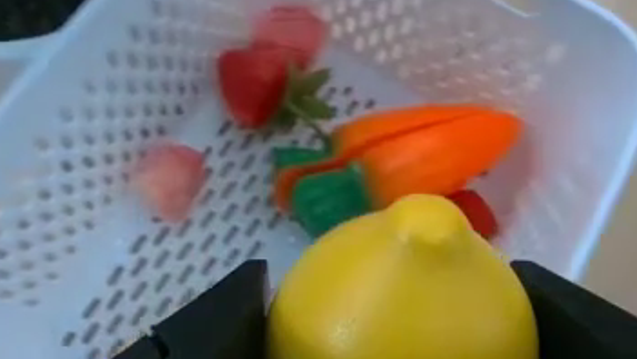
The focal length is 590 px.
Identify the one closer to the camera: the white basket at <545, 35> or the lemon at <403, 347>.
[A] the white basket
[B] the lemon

B

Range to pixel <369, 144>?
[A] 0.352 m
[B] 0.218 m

B

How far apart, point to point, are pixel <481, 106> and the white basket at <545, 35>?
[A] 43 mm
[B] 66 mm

A

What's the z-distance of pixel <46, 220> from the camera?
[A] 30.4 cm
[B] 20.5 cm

B

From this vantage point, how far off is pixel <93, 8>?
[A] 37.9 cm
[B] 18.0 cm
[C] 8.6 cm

B

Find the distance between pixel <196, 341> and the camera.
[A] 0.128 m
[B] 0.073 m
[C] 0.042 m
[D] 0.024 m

B

